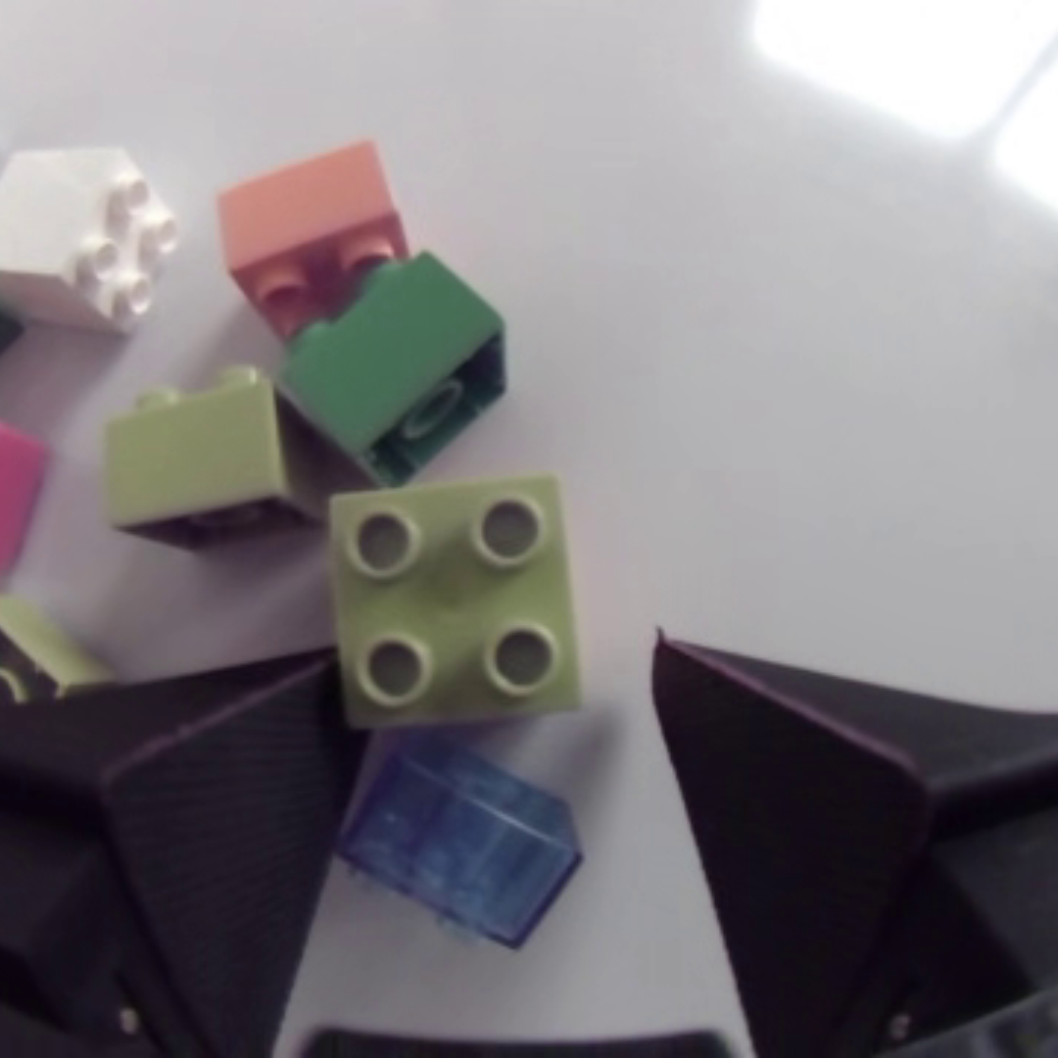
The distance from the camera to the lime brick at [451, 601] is 8.0 centimeters.
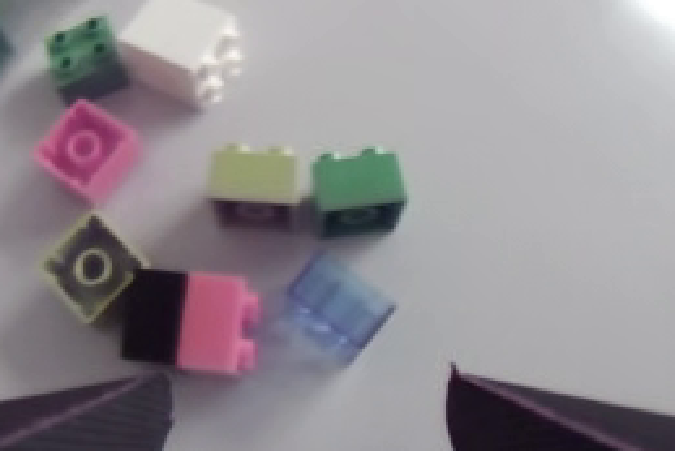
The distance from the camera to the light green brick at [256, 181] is 20.4 centimeters.
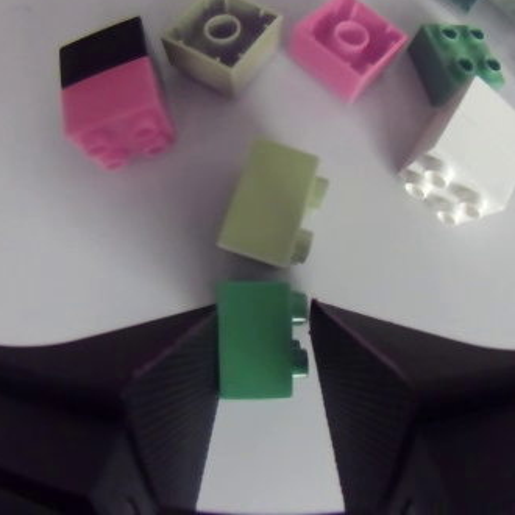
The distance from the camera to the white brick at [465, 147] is 10.0 centimeters.
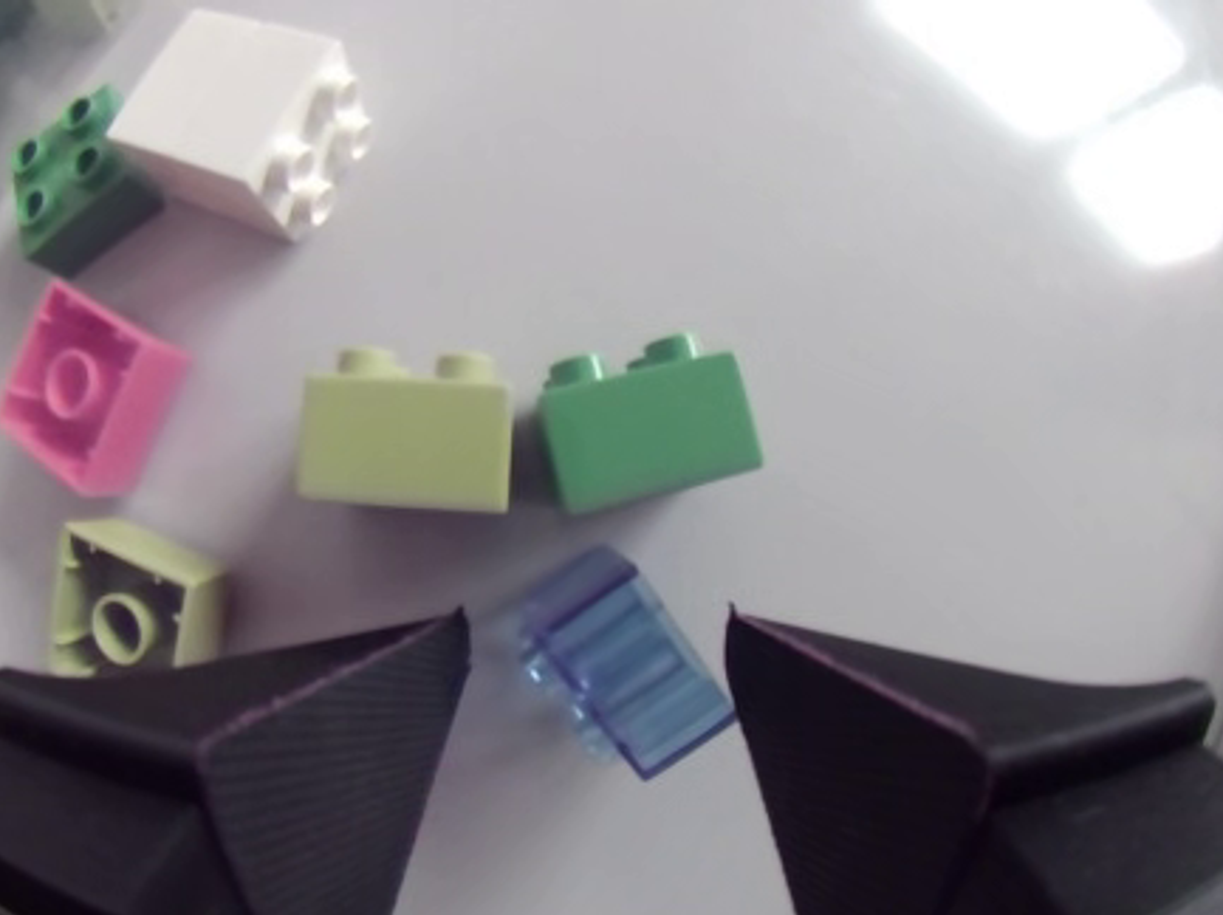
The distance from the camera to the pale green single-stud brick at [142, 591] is 9.3 centimeters.
